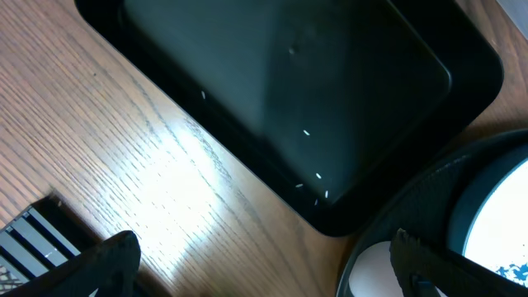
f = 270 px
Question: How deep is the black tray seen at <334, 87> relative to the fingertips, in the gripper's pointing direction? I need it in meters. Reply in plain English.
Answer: Something like 0.160 m.

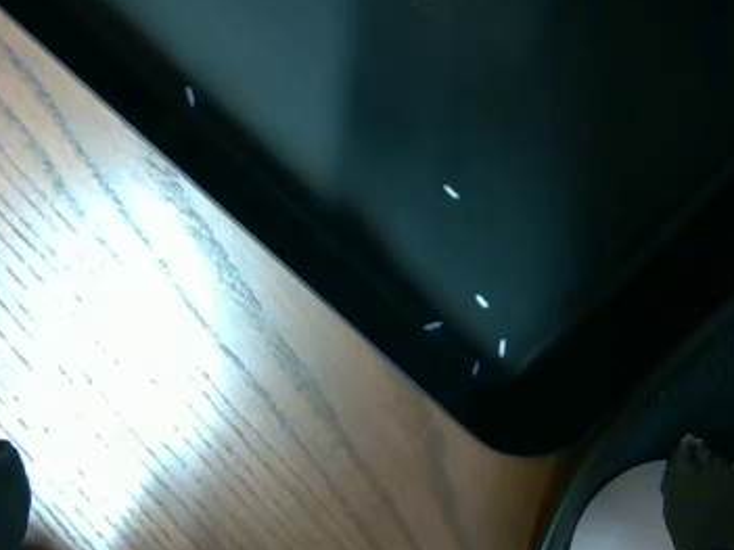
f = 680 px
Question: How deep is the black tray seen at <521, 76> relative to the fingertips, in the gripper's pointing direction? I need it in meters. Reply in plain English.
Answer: Something like 0.160 m.

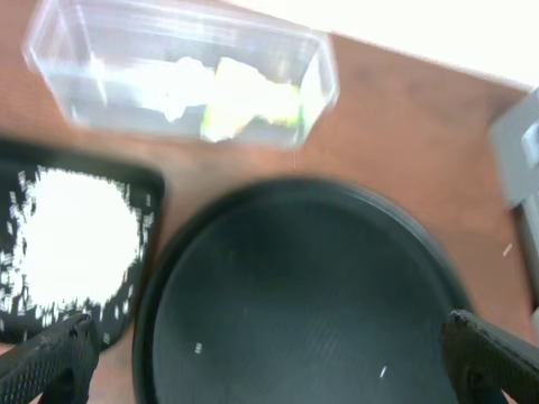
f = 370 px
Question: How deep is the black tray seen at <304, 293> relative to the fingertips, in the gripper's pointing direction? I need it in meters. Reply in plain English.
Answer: Something like 0.238 m.

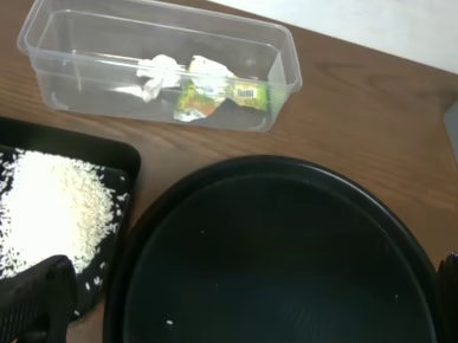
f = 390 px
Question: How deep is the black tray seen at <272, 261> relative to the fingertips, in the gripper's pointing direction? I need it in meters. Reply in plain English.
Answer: Something like 0.247 m.

